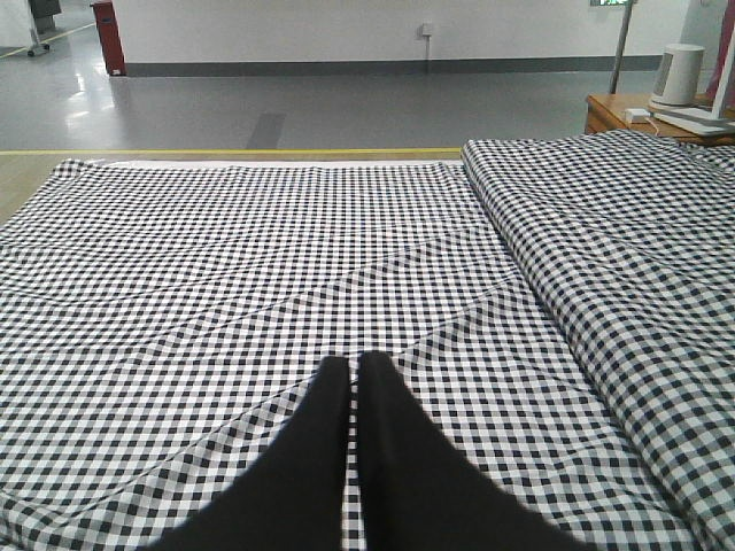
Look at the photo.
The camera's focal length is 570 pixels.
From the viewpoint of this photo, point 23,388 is 75.4 centimetres away.
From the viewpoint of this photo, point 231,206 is 125.2 centimetres away.
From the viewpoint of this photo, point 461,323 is 85.2 centimetres away.
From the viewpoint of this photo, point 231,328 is 86.0 centimetres away.
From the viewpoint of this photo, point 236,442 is 66.1 centimetres away.
